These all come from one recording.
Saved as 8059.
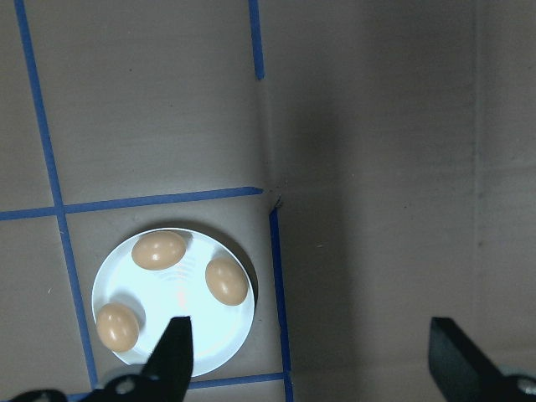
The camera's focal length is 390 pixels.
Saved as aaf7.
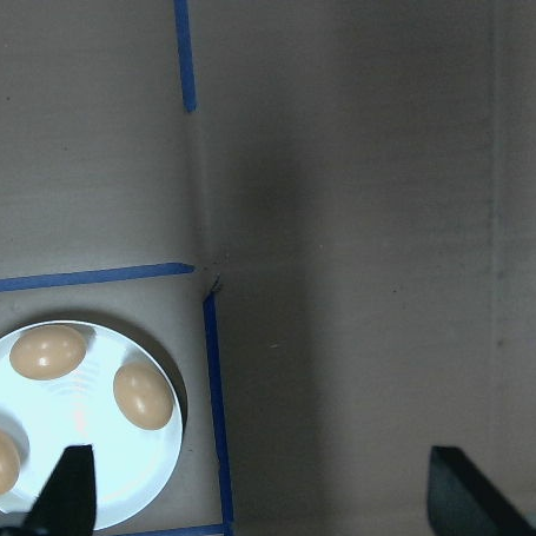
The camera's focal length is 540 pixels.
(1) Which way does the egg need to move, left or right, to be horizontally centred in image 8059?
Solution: Right
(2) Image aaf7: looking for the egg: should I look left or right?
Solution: Left
